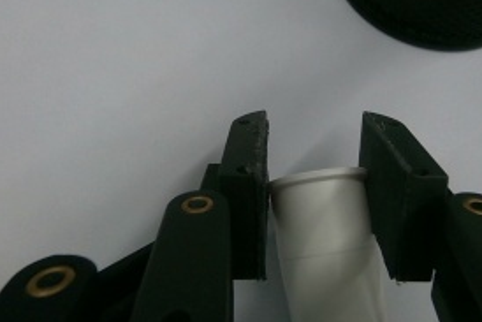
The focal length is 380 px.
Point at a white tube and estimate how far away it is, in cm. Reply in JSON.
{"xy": [322, 233], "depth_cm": 8.1}
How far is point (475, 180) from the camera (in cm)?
12.6
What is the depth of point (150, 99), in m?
0.132
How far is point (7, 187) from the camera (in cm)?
11.7
